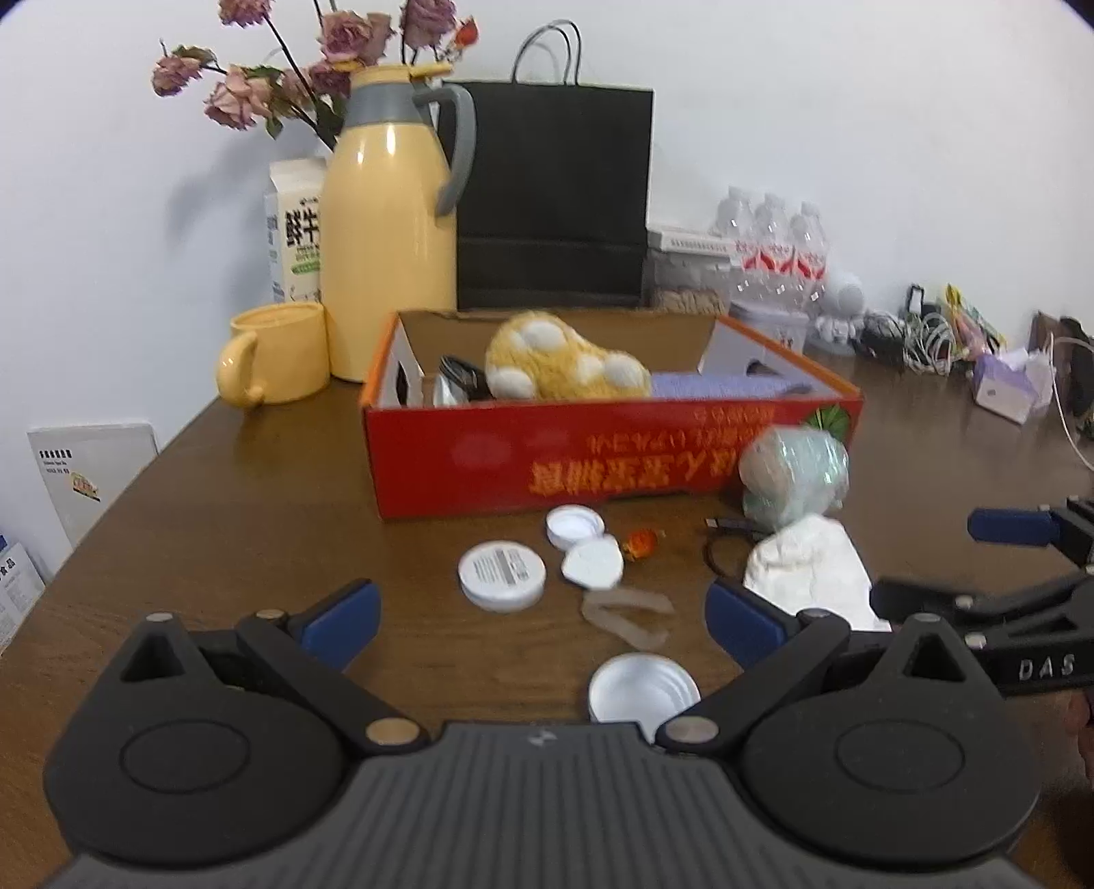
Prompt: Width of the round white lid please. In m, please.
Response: approx. 0.042m

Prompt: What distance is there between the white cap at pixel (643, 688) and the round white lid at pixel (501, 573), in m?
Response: approx. 0.091m

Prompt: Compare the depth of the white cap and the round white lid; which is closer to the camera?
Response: the white cap

